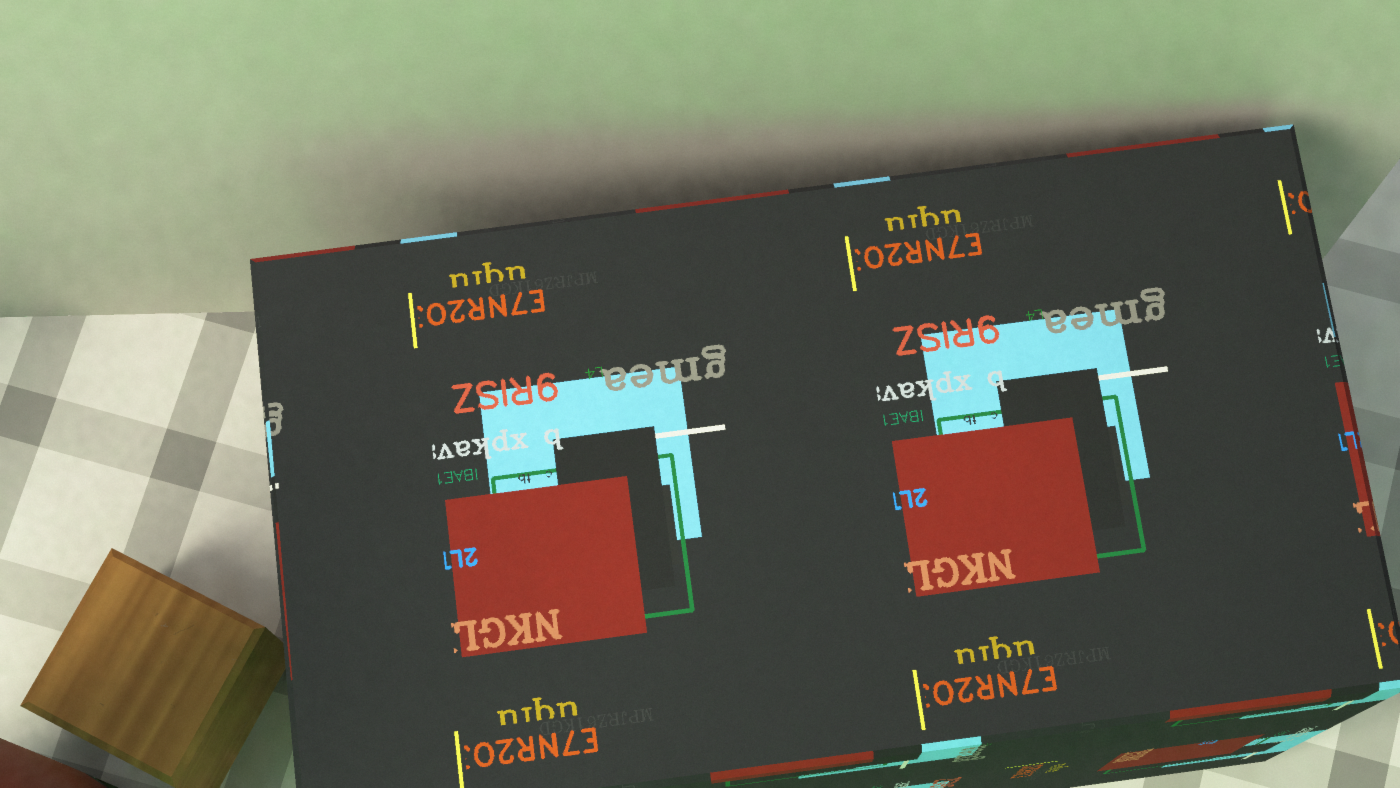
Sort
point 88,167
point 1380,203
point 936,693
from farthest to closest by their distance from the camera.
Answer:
point 1380,203 > point 88,167 > point 936,693

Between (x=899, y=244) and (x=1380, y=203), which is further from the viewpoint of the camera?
(x=1380, y=203)

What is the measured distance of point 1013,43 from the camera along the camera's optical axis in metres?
0.27

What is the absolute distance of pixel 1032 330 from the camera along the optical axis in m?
0.28

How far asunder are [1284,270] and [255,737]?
163mm

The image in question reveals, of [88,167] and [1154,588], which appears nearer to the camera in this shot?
[1154,588]

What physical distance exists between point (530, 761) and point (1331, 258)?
16.3cm

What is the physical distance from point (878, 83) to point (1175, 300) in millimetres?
44

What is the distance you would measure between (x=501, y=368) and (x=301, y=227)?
60 millimetres

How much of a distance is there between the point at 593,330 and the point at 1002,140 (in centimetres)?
6.0

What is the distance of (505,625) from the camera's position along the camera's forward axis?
273 millimetres

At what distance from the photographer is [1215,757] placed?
327mm

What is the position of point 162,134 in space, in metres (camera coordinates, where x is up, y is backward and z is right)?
(0.032, -0.294, -0.066)

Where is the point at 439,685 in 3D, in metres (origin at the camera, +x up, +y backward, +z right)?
(-0.033, -0.271, -0.030)

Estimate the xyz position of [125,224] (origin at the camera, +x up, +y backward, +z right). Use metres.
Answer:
(0.023, -0.325, -0.078)

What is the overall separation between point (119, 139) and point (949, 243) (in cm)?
10.3

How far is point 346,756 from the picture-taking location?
0.27m

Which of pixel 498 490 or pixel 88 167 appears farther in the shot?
pixel 88 167

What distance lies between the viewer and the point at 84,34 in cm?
26.4

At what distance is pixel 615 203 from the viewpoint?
32.1cm

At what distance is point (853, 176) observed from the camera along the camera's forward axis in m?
0.31

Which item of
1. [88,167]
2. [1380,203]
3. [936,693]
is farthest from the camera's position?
[1380,203]

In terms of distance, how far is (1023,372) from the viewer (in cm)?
28.0
